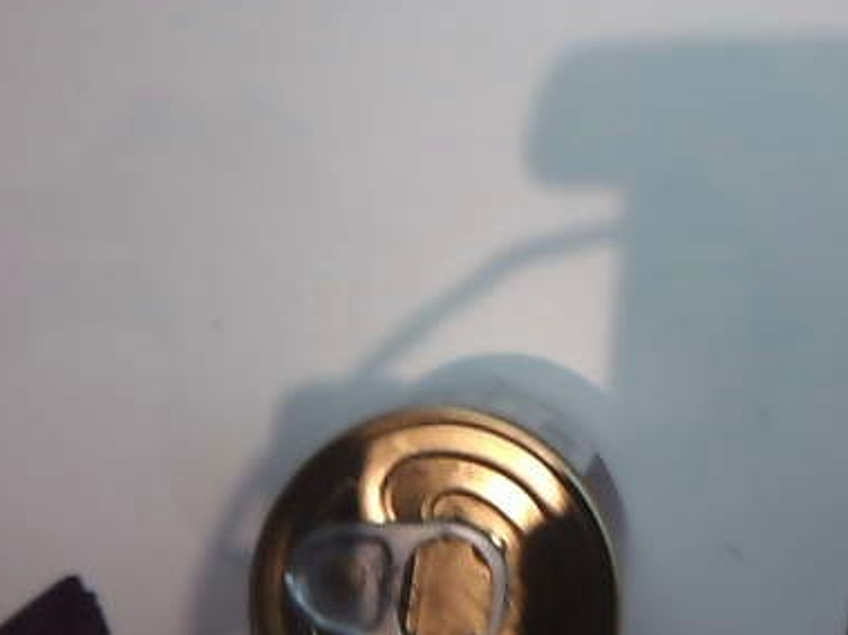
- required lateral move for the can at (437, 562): Left
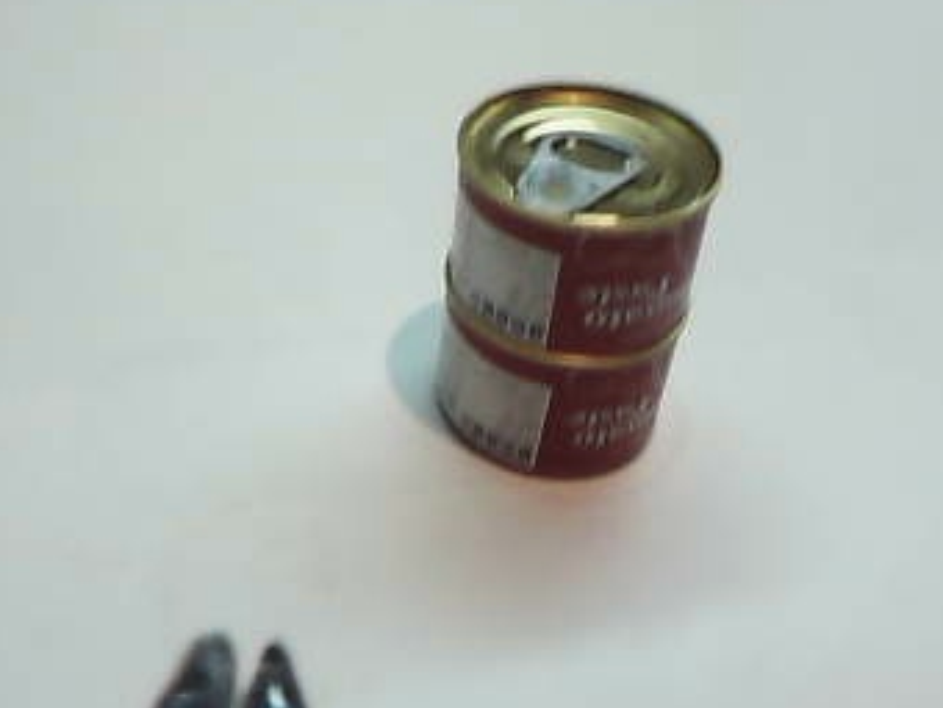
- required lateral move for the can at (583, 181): Right
